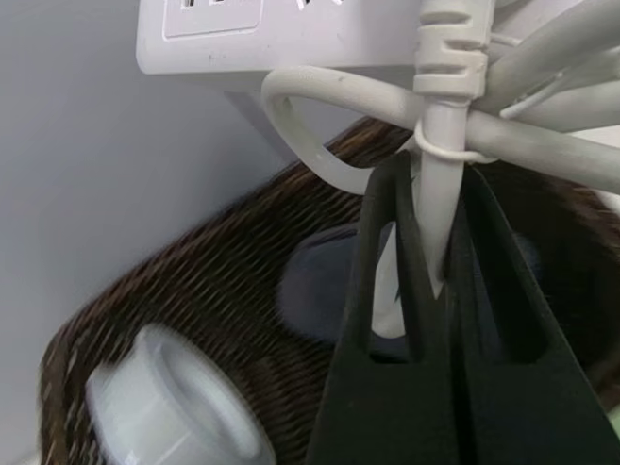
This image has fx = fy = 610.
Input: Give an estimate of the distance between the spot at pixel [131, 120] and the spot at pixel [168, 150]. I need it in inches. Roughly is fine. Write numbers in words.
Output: one inch
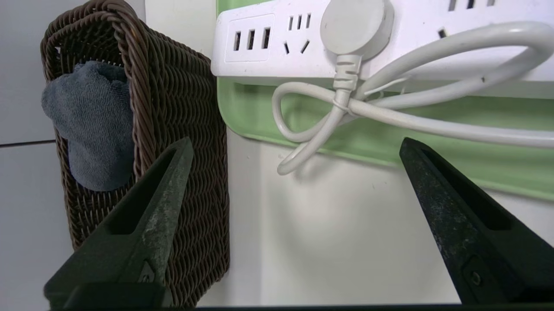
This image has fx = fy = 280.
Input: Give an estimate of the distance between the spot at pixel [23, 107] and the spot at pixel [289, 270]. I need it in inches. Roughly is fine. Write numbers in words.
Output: twelve inches
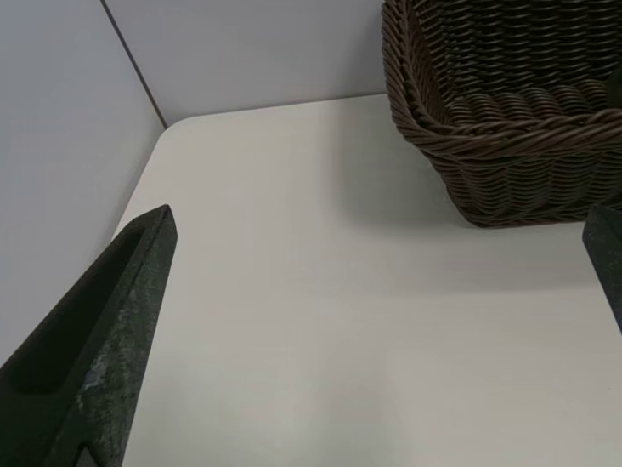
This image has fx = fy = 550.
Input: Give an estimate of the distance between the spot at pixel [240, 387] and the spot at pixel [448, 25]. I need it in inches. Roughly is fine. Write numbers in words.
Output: eleven inches
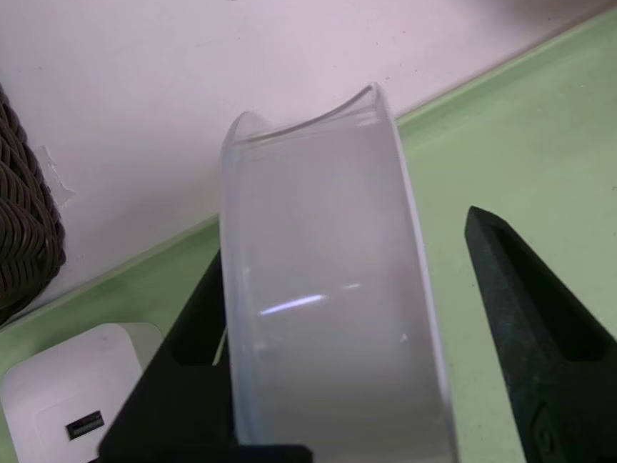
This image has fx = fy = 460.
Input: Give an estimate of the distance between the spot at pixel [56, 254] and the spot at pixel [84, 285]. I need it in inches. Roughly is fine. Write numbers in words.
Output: one inch
